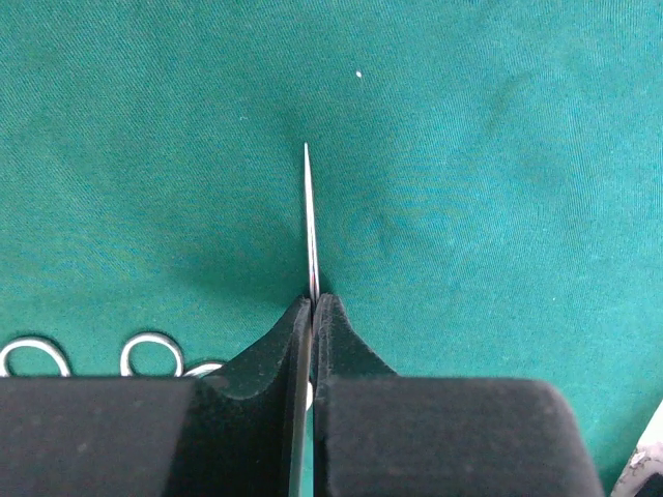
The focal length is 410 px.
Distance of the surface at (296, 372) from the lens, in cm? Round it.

Estimated at 8 centimetres.

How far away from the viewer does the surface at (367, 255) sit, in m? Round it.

Depth: 0.14 metres.

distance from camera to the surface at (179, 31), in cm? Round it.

Maybe 11 centimetres.

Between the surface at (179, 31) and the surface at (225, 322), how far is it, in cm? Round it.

Approximately 9 centimetres.

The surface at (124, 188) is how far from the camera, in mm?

Around 120 millimetres.

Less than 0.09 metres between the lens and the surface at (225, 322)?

No.

